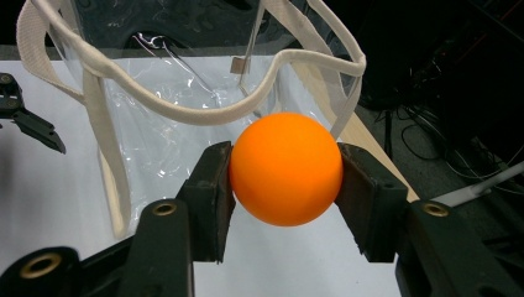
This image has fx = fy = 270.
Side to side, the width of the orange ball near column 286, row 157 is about 38 millimeters.
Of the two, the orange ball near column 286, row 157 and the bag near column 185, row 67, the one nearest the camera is the orange ball.
